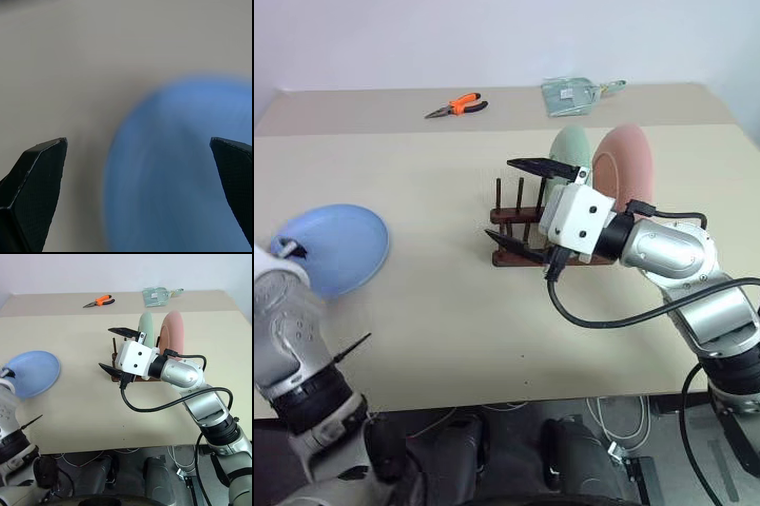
Which one is less deep in the scene, point (x=161, y=149) or point (x=39, y=152)? Answer: point (x=39, y=152)
In terms of depth, which comes first from the camera: point (x=51, y=188) or point (x=219, y=131)? Answer: point (x=51, y=188)
Say how far point (x=219, y=131) is from point (x=166, y=156). I need it in mm. Just the number. Answer: 47
Give me the depth of point (x=166, y=156). I need it in mm. Just the number. Answer: 132
